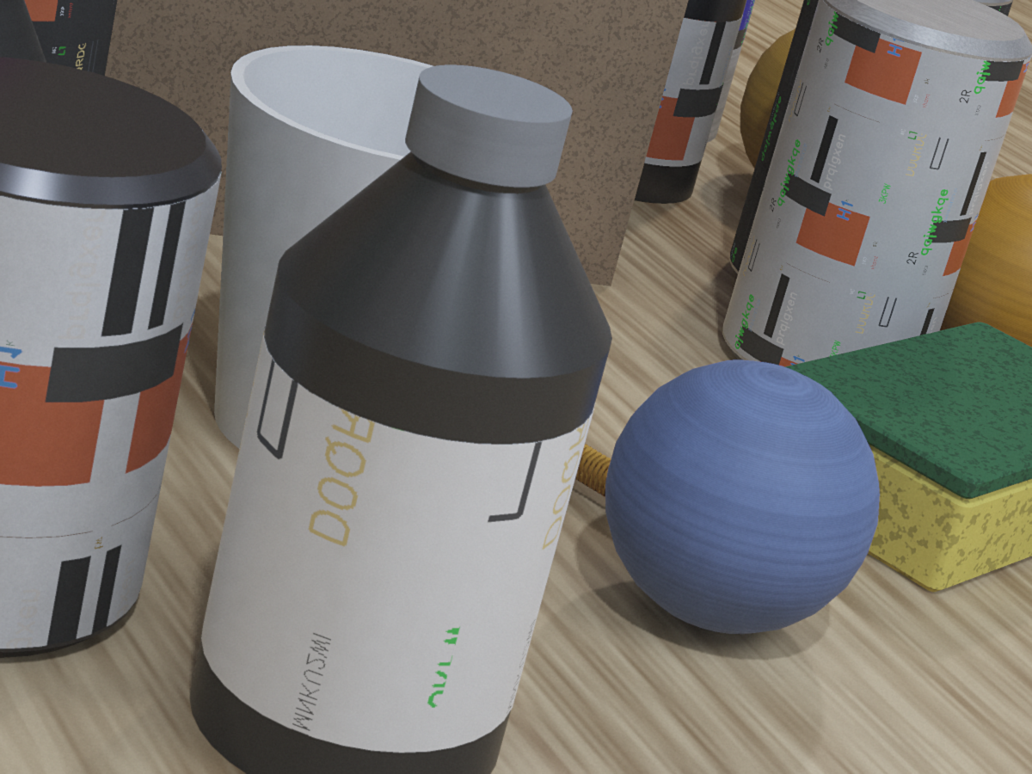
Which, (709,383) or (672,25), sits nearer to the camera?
(709,383)

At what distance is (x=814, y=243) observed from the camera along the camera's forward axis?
0.703 m

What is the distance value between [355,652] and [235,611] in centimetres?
2.9

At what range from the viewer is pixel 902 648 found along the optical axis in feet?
1.930

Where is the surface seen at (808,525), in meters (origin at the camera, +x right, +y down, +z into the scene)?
(0.068, 0.032, 0.537)

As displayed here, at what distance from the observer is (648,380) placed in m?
0.707

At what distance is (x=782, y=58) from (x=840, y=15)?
18.2 centimetres

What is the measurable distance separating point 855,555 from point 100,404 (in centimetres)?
18.7

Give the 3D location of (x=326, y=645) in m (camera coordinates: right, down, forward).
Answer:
(-0.037, 0.051, 0.455)

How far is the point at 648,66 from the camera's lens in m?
0.740

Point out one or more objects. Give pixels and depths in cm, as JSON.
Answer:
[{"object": "bottle", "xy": [407, 454], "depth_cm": 43.7}, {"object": "sponge", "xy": [943, 447], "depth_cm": 62.1}]

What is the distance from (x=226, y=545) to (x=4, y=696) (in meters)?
0.056

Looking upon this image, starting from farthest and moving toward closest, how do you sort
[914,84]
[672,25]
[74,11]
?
1. [672,25]
2. [914,84]
3. [74,11]

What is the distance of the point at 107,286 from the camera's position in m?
0.456

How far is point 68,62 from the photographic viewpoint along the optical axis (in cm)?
59.5

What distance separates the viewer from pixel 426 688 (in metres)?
0.460

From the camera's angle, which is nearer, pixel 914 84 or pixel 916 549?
pixel 916 549

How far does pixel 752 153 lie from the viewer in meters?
0.881
